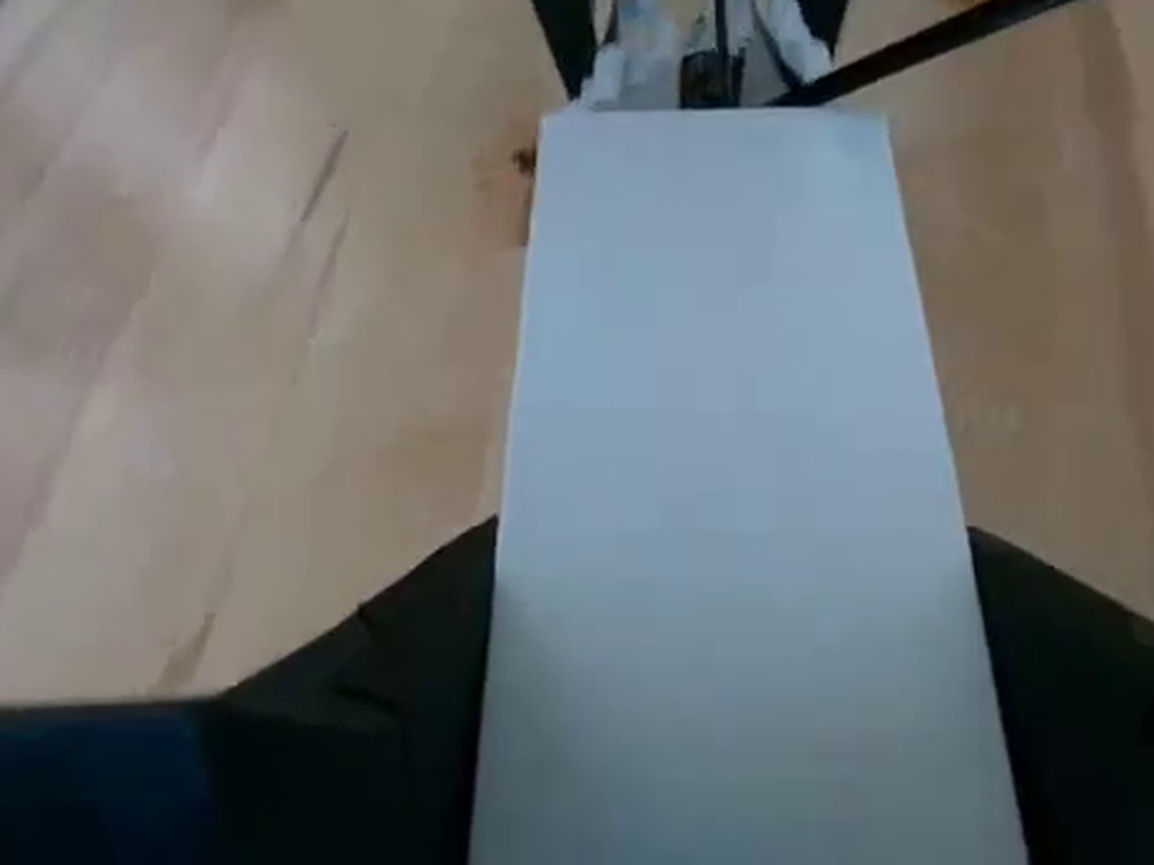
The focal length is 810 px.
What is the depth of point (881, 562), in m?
0.079
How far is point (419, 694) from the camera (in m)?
0.062
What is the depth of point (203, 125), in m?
0.202
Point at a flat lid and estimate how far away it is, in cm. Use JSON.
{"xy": [729, 395], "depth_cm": 8.7}
